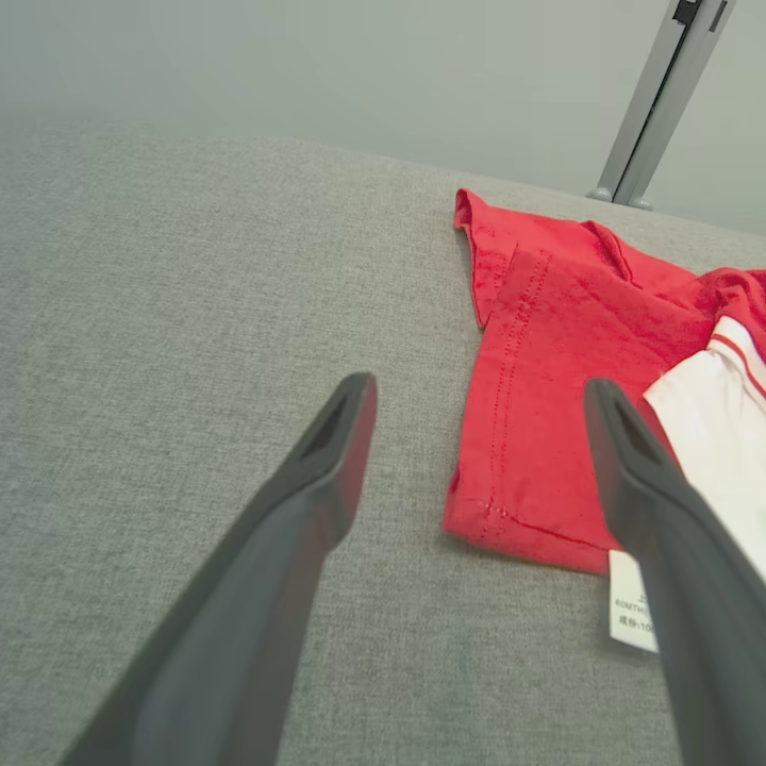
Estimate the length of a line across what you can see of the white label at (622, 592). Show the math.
True span ≈ 3.0 cm
Endpoints: (613, 551), (635, 646)
Span in the image = √((635 − 613)² + (646 − 551)²) = 98 px
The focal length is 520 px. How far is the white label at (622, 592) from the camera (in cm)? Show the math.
Depth = focal length × true span ÷ span in the image = 520 × 3.0 ÷ 98 = 15.9 cm
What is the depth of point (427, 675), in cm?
15.2
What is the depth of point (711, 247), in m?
0.398
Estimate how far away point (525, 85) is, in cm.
67.5
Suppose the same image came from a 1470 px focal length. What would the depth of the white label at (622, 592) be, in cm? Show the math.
Depth = focal length × true span ÷ span in the image = 1470 × 3.0 ÷ 98 = 45.0 cm
